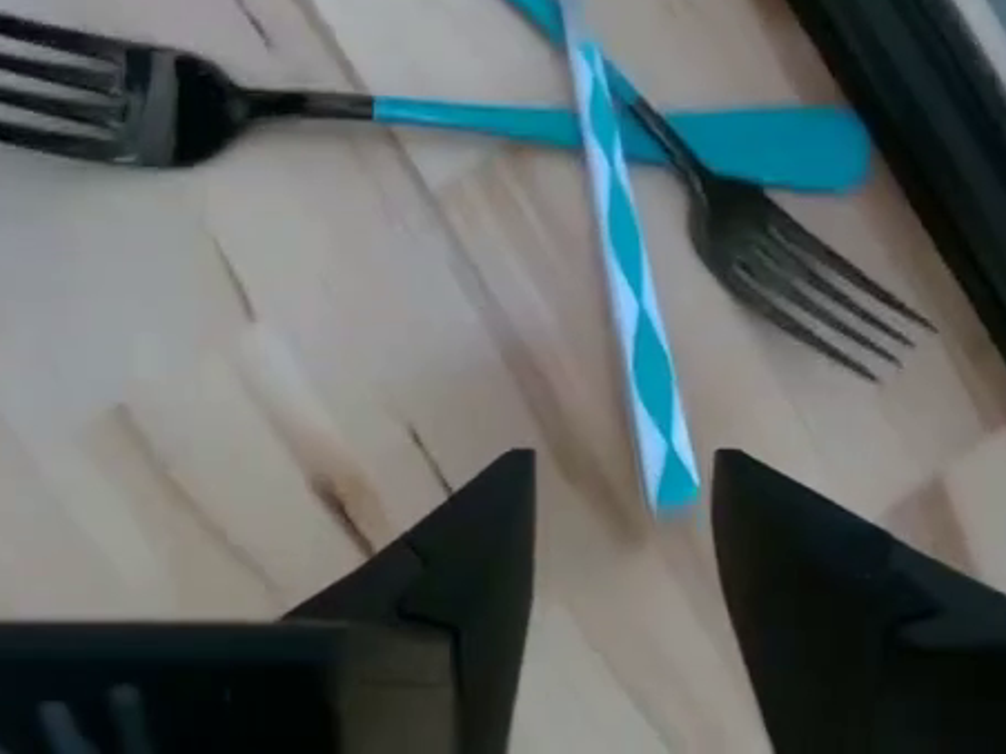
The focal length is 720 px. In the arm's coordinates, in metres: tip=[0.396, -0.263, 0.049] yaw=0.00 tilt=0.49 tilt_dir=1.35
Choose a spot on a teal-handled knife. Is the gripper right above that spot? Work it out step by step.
Teal-handled knife: pixel (651, 379)
Going straight down, the gripper lands at: (583, 467)
Gap right in the picture: about 0.011 m
Gap up in the picture: about 0.018 m
Picture right, in the arm's axes = (cos(yaw), sin(yaw)) = (cos(0.00), sin(0.00)) = (1.000, 0.000)
Picture up, in the arm's axes = (-sin(yaw), cos(yaw)) = (0.000, 1.000)
Move = gap right * picture right + gap up * picture up = 0.011 * (1.000, 0.000) + 0.018 * (0.000, 1.000) = (0.011, 0.018) m
Goal = tip + move = (0.396, -0.263) + (0.011, 0.018) = (0.407, -0.245) m
Distance to move = sqrt(0.011^2 + 0.018^2) = 0.021 m
Lined up (within 0.02 m)? 0.021 >= 0.02, so no
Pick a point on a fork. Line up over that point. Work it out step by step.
Fork: pixel (156, 110)
Going straight down, the gripper lands at: (583, 467)
Gap right in the picture: about -0.091 m
Gap up in the picture: about 0.073 m
Picture right, in the arm's axes = (cos(yaw), sin(yaw)) = (cos(0.00), sin(0.00)) = (1.000, 0.000)
Picture up, in the arm's axes = (-sin(yaw), cos(yaw)) = (0.000, 1.000)
Move = gap right * picture right + gap up * picture up = -0.091 * (1.000, 0.000) + 0.073 * (0.000, 1.000) = (-0.091, 0.073) m
Goal = tip + move = (0.396, -0.263) + (-0.091, 0.073) = (0.305, -0.190) m
Distance to move = sqrt((-0.091)^2 + 0.073^2) = 0.117 m
Lined up before moving (within 0.02 m)? 0.117 >= 0.02, so no
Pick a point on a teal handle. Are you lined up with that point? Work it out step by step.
Teal handle: pixel (780, 145)
Going straight down, the gripper lands at: (583, 467)
Gap right in the picture: about 0.043 m
Gap up in the picture: about 0.072 m
Picture right, in the arm's axes = (cos(yaw), sin(yaw)) = (cos(0.00), sin(0.00)) = (1.000, 0.000)
Picture up, in the arm's axes = (-sin(yaw), cos(yaw)) = (0.000, 1.000)
Move = gap right * picture right + gap up * picture up = 0.043 * (1.000, 0.000) + 0.072 * (0.000, 1.000) = (0.043, 0.072) m
Goal = tip + move = (0.396, -0.263) + (0.043, 0.072) = (0.439, -0.191) m
Distance to move = sqrt(0.043^2 + 0.072^2) = 0.084 m
Lined up (within 0.02 m)? 0.084 >= 0.02, so no
